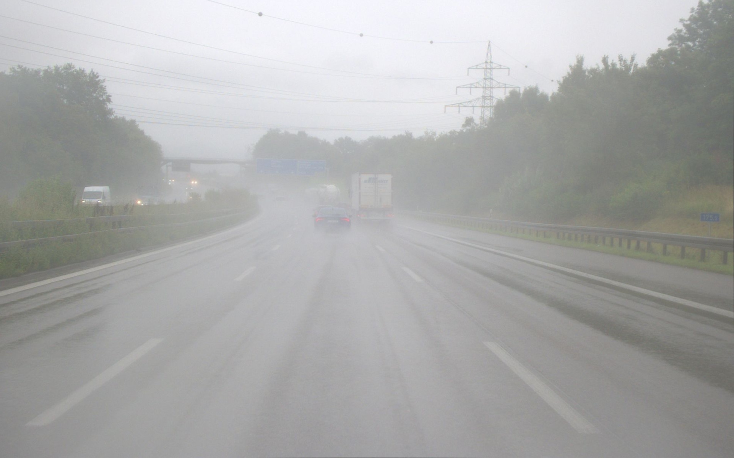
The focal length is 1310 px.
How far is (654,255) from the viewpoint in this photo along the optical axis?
1498 inches

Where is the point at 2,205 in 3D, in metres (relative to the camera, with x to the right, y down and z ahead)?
(-8.92, -0.47, 32.26)

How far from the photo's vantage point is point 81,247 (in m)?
32.7

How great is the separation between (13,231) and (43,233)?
8.72 ft

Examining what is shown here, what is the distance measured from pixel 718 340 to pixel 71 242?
18117 mm

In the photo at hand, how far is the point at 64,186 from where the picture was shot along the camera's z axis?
1647 inches

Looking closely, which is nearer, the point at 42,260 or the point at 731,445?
the point at 731,445

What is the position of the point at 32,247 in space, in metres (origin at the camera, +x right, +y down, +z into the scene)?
(-6.97, 0.47, 27.53)

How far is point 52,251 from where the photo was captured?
96.7ft

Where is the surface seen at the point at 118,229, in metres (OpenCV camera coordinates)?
(-7.24, 0.17, 38.52)

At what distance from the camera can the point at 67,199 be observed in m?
41.2

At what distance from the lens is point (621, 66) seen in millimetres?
76285

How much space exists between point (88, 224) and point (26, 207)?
8.82 ft

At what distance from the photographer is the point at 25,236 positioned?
93.7ft

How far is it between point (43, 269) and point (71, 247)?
125 inches

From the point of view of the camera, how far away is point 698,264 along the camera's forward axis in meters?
33.4

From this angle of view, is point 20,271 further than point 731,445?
Yes

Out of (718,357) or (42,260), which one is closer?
(42,260)

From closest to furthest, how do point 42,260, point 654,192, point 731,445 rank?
point 731,445, point 42,260, point 654,192

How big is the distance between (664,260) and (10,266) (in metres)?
19.1

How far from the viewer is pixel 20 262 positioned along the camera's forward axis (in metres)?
26.6

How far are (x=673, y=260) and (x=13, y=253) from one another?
58.9ft

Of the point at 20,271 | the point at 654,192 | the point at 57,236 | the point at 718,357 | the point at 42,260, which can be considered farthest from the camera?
the point at 654,192
